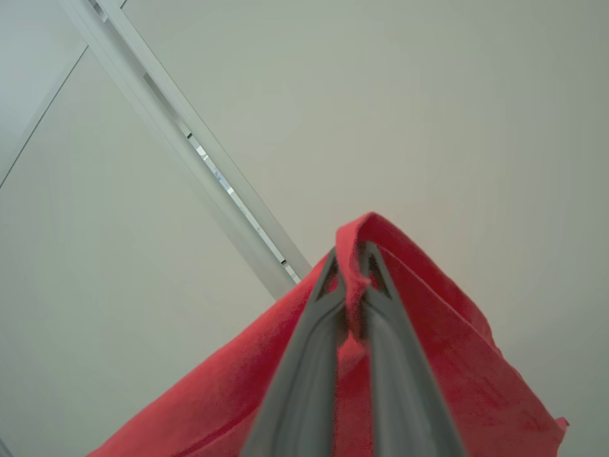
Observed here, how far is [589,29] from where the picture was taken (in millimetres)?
316

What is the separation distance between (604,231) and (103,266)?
821 millimetres

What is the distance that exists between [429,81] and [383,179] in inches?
5.55

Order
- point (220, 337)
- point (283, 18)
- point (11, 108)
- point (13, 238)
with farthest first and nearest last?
point (13, 238), point (11, 108), point (220, 337), point (283, 18)

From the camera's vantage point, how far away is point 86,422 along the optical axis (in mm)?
741

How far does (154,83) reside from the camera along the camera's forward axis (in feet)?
1.898

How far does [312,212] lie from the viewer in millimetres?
482

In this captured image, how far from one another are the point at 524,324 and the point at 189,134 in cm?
59.4

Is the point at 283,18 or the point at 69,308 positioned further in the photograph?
the point at 69,308

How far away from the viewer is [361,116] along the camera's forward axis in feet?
1.430

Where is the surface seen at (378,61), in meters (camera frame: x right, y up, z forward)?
(0.101, 0.228, 0.418)

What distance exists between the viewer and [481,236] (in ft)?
1.277

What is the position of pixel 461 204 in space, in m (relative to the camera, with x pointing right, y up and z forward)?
(0.208, 0.031, 0.395)

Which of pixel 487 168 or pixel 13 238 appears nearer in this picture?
pixel 487 168

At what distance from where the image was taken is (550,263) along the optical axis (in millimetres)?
360

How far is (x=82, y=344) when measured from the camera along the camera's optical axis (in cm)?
70.9

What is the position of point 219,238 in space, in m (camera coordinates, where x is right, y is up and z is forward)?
(-0.142, -0.018, 0.549)

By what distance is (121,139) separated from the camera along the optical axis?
599 mm

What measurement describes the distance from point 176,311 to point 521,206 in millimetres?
586

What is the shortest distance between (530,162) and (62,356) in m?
0.964

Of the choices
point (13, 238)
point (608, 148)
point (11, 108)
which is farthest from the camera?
point (13, 238)

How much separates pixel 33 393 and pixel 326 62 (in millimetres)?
990
